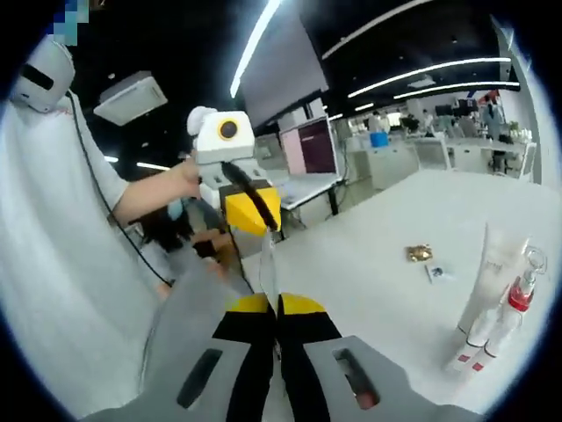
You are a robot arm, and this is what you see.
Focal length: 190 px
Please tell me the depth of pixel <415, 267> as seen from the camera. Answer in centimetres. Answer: 30.0
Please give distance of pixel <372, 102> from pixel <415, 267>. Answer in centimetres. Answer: 558.0
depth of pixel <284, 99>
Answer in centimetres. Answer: 62.0
